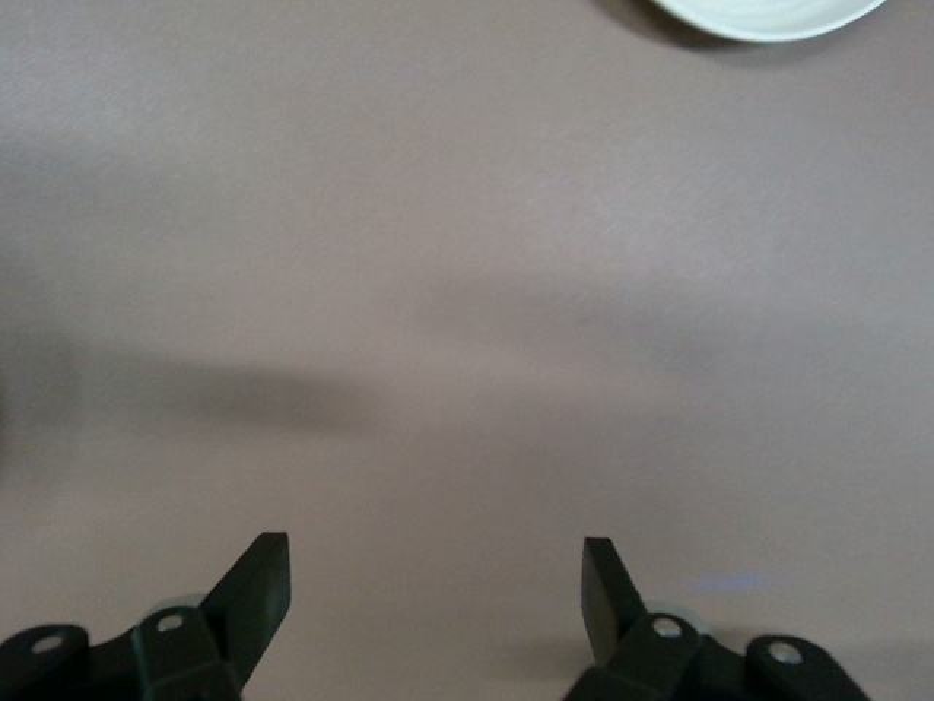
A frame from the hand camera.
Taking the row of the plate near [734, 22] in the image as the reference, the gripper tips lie below it.
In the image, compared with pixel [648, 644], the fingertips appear higher.
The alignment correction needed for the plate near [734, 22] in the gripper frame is 0.13 metres right and 0.20 metres up.
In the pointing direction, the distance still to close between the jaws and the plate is 0.10 metres.
